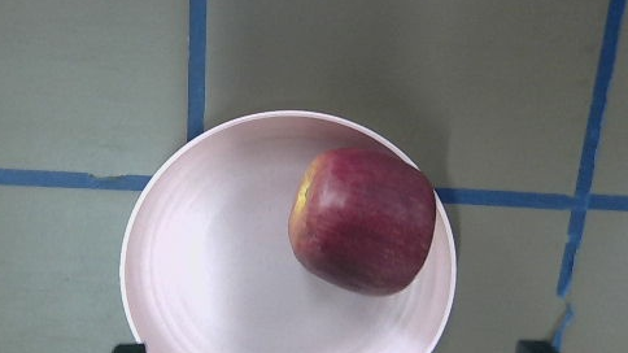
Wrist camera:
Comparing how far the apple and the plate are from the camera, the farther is the plate.
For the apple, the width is 8 centimetres.
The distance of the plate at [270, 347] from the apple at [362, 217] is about 14 centimetres.
